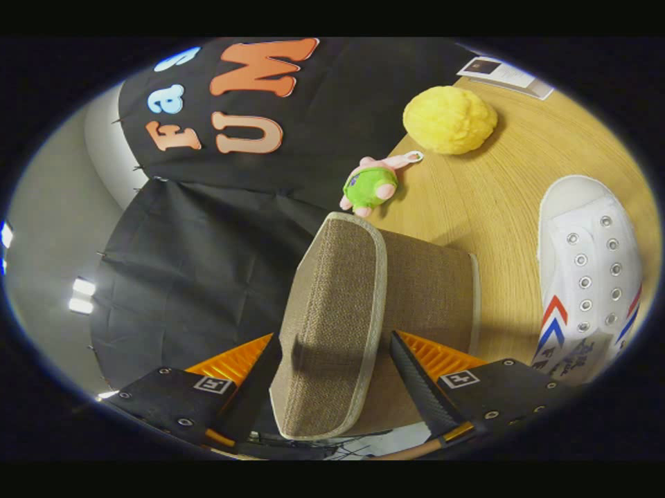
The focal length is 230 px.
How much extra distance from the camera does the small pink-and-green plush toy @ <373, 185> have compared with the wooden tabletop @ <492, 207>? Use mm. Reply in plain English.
The camera's distance to the small pink-and-green plush toy @ <373, 185> is greater than its distance to the wooden tabletop @ <492, 207> by 244 mm.
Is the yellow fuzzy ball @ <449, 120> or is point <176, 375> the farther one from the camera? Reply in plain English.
Of the yellow fuzzy ball @ <449, 120> and point <176, 375>, the more distant from the viewpoint is the yellow fuzzy ball @ <449, 120>.
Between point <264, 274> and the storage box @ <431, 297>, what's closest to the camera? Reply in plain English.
Looking at point <264, 274> and the storage box @ <431, 297>, what sits nearer the lens is the storage box @ <431, 297>.
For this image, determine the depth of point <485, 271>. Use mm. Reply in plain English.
Point <485, 271> sits 191 mm from the camera.
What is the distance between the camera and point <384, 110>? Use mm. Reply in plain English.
The camera is separated from point <384, 110> by 530 mm.
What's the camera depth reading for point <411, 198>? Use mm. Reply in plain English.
The camera is separated from point <411, 198> by 412 mm.
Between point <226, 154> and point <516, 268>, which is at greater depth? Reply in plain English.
Of point <226, 154> and point <516, 268>, the camera is farther from point <226, 154>.
